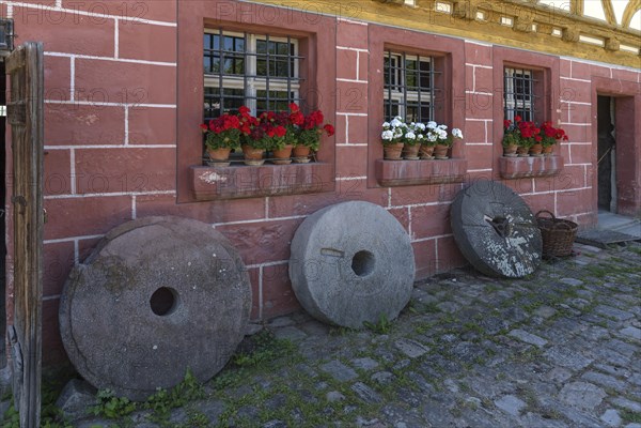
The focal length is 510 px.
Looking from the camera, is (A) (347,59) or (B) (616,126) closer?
(A) (347,59)

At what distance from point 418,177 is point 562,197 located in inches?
114

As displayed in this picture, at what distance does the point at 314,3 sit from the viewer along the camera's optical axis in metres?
4.37

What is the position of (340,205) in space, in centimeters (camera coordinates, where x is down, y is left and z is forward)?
(-7, -17, 424)

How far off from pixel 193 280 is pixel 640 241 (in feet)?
21.1

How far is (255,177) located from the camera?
4.00m

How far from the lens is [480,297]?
15.5 feet

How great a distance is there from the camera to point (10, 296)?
320 centimetres

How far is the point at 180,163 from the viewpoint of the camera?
3.74 meters

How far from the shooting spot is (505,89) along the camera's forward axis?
640cm

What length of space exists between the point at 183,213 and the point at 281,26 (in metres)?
1.74

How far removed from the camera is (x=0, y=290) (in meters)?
4.76

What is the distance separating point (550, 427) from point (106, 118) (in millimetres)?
3299

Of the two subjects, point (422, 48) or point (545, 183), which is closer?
point (422, 48)

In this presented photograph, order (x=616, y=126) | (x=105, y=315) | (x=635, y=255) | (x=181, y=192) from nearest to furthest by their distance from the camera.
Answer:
(x=105, y=315) < (x=181, y=192) < (x=635, y=255) < (x=616, y=126)

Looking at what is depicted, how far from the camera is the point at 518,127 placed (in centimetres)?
616

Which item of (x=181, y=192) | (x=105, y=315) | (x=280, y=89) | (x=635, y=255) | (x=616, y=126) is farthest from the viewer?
(x=616, y=126)

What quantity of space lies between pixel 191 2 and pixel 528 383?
3486mm

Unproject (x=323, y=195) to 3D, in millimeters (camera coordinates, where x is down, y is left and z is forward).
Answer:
(-166, -24, 4508)

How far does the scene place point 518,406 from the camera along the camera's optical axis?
9.59 feet

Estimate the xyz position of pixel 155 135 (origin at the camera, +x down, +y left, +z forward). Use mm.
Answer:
(-562, 1181, 3633)

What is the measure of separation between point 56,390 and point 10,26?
2240mm
